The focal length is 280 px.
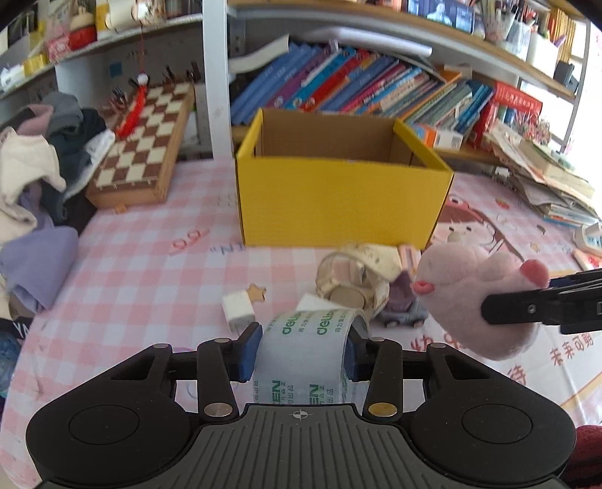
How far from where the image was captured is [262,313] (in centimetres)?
27.3

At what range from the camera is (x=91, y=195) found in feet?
1.175

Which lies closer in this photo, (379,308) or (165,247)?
(379,308)

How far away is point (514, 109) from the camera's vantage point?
54.3cm

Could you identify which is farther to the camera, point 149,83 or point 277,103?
point 149,83

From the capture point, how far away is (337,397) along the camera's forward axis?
4.47 inches

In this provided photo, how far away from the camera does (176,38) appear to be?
53.2 centimetres

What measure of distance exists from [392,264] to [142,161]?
400 mm

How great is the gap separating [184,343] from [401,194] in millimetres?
271

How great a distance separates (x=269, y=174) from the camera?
27.2cm

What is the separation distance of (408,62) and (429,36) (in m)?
0.108

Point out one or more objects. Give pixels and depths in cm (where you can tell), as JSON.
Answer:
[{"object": "folded chessboard", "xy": [142, 151], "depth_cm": 38.6}, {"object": "cream watch", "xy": [358, 274]}, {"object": "white charger", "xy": [237, 309], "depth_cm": 24.5}, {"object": "small purple toy car", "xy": [402, 312], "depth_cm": 25.3}, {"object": "open yellow box", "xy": [338, 195], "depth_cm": 29.0}]

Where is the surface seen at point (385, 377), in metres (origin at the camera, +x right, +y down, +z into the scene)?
(0.024, 0.034, 0.074)

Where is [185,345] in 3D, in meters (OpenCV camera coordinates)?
(-0.109, 0.080, 0.239)

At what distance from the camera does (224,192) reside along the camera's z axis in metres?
0.430

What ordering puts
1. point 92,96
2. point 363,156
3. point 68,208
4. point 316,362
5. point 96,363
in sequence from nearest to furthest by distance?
point 316,362
point 96,363
point 68,208
point 363,156
point 92,96

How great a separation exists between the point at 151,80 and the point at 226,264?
67.5cm

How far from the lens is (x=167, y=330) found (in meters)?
0.249
